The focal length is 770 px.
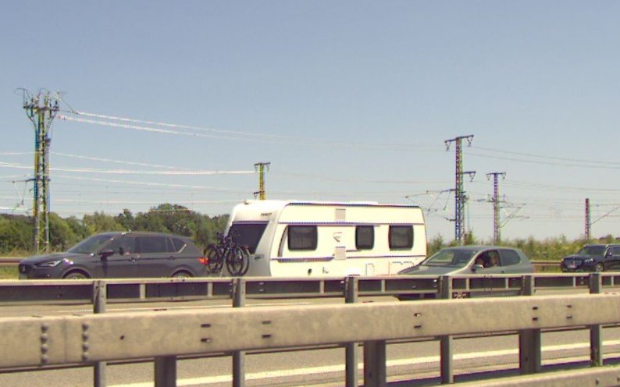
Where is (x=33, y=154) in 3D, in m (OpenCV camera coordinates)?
(-18.64, -2.60, 49.93)

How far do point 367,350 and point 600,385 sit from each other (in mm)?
1722

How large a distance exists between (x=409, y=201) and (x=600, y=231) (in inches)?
1545

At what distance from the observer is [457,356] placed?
10498 mm

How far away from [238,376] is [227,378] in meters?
1.74

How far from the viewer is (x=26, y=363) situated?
2.81 meters

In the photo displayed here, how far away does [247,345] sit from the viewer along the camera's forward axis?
11.5 ft

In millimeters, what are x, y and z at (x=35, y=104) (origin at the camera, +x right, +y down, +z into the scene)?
(-18512, -5870, 49978)

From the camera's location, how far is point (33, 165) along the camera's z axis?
4986cm

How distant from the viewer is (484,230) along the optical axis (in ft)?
171

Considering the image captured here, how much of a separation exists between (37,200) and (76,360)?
5030cm

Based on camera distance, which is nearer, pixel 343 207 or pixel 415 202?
pixel 343 207

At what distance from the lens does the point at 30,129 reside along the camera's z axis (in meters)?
49.6

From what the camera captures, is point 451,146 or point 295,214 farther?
point 451,146

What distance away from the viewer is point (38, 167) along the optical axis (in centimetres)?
4992

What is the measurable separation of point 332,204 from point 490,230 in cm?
3307

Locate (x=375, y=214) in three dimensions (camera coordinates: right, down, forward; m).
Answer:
(1.79, 0.57, 22.52)

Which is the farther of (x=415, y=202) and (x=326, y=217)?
(x=415, y=202)

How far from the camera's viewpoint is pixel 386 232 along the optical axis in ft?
75.3

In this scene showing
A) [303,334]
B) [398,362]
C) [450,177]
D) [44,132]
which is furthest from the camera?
[450,177]

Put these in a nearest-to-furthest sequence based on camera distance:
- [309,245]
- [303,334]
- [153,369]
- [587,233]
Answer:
[153,369], [303,334], [309,245], [587,233]

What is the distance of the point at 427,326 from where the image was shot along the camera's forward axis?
4.28 meters

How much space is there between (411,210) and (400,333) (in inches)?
765
